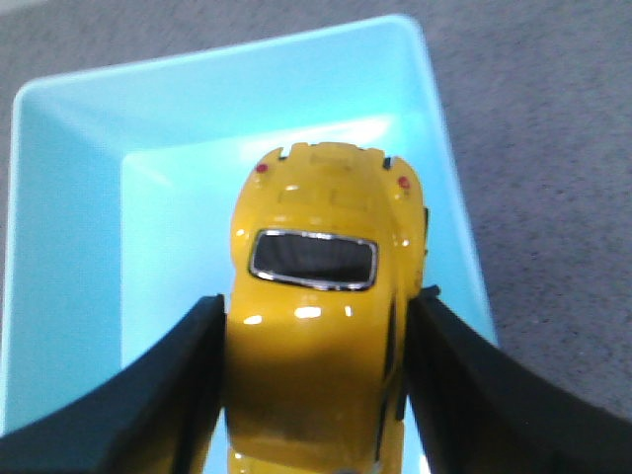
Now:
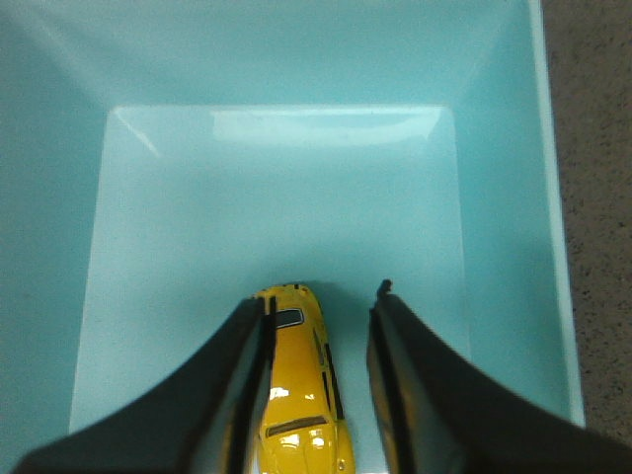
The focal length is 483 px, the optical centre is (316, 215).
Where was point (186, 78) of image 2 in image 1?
[175, 124]
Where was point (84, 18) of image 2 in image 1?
[89, 95]
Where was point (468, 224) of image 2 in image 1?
hidden
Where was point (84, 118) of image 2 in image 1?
[102, 168]
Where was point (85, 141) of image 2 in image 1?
[105, 185]
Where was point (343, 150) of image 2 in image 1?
hidden
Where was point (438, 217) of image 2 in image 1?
hidden
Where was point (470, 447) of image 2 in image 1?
on the gripper
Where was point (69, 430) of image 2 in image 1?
hidden
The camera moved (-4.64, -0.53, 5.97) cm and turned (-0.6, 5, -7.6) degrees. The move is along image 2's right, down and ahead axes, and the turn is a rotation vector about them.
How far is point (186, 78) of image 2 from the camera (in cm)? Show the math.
Match in image 1: (175, 124)
Lens distortion: small
With the camera's turn undone = (175, 124) rotated by (0.6, -5, 7.6) degrees = (142, 95)
Disparity in x = 142 - 186 = -44 px
Pixels from centre = 142 - 316 = -174 px
Depth = (focal length * move right - pixels from centre * move ahead) / disparity = (483 * (-4.64) - (-174) * 5.97) / (-44) = (-2241.12 - (-1038.78)) / (-44) = -1202.34 / (-44) = 27.3 cm
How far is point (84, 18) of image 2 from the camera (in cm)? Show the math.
Match in image 1: (89, 95)
Lens distortion: small
With the camera's turn undone = (89, 95) rotated by (0.6, -5, 7.6) degrees = (54, 51)
Disparity in y = 51 - 18 = 33 px
Pixels from centre = 51 - 215 = -164 px
Depth = (focal length * move down - pixels from centre * move ahead) / disparity = (483 * (-0.53) - (-164) * 5.97) / 33 = (-255.99 - (-979.08)) / 33 = 723.09 / 33 = 21.9 cm
